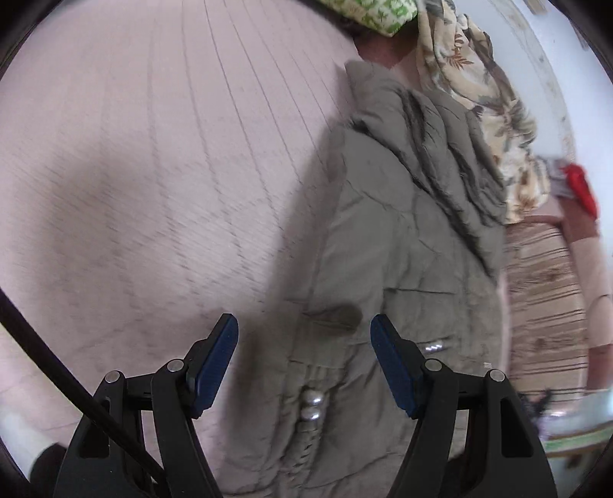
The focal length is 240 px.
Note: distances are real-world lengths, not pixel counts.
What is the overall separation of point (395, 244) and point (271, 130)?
0.137 metres

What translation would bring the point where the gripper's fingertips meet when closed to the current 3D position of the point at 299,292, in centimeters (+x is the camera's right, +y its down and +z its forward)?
(-0.3, -1.5, 0.1)

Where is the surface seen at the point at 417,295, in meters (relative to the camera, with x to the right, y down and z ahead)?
(0.094, 0.032, 0.179)

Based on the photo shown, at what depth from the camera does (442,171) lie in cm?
23.6

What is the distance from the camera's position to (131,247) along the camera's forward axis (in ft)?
0.324

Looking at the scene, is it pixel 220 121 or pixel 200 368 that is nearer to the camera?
pixel 200 368

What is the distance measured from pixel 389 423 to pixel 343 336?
0.077m

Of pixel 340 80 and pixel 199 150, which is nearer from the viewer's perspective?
pixel 199 150

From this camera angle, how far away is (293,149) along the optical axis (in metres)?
0.182

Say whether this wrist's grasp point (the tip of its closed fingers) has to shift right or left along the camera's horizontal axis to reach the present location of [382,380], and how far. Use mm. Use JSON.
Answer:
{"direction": "right", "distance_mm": 50}

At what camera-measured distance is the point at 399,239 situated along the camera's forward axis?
181mm

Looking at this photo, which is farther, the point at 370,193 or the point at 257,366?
the point at 370,193

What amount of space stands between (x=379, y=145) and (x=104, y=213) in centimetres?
23.2

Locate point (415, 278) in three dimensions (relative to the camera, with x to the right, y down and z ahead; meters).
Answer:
(0.093, 0.018, 0.184)

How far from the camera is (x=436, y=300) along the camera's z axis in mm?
193

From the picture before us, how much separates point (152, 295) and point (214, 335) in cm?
4.2

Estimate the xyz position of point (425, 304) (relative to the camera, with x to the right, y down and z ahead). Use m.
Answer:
(0.103, 0.041, 0.182)

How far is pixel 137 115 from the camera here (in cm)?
10.8

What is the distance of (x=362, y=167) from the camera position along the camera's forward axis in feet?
0.571

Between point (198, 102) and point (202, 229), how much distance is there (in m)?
0.105

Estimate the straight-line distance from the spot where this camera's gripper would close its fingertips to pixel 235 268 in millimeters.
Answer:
48

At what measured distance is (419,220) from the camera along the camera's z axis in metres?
0.215

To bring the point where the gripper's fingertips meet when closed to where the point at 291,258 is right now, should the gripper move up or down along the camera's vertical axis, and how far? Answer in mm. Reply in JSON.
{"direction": "up", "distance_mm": 34}

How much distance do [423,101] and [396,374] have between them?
0.307 meters

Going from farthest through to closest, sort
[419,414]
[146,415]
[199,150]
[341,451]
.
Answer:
[199,150] → [341,451] → [146,415] → [419,414]

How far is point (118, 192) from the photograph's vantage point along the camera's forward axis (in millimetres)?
97

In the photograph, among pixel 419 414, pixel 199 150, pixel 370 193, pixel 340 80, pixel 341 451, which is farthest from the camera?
pixel 340 80
